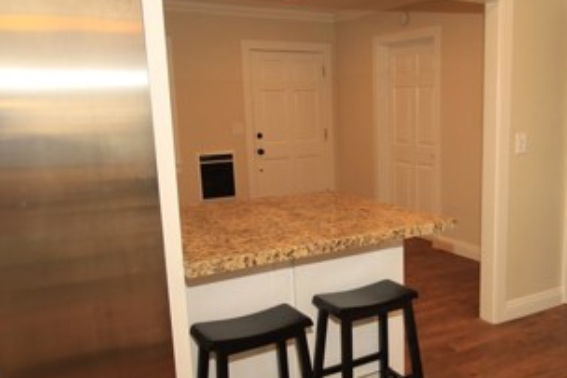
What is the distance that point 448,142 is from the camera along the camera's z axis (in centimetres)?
515

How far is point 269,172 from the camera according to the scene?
6329 millimetres

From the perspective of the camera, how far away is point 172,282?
1980 millimetres

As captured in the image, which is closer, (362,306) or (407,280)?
(362,306)

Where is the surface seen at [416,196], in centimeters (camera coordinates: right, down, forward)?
(141, 8, 567)

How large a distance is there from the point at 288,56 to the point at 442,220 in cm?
419

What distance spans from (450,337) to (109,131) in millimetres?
2528

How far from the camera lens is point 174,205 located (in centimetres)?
195

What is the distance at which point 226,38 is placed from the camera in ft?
19.6

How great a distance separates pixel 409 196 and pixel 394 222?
339 cm

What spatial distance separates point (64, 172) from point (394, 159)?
461 centimetres

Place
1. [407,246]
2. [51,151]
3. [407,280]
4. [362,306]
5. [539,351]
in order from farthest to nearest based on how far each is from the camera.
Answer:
[407,246] > [407,280] > [539,351] > [362,306] > [51,151]

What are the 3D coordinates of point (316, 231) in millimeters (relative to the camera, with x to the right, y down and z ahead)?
(152, 185, 2384)

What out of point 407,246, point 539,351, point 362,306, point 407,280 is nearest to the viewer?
point 362,306

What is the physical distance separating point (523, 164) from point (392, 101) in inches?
101

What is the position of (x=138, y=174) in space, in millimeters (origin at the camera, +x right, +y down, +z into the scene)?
(-423, -44, 1776)

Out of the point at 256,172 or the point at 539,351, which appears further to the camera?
the point at 256,172

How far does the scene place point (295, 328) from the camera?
215 centimetres

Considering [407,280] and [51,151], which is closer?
[51,151]

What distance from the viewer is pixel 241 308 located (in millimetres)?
2431

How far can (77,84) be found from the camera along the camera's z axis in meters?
1.68

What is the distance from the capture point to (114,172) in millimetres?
1747

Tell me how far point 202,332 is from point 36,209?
787 millimetres
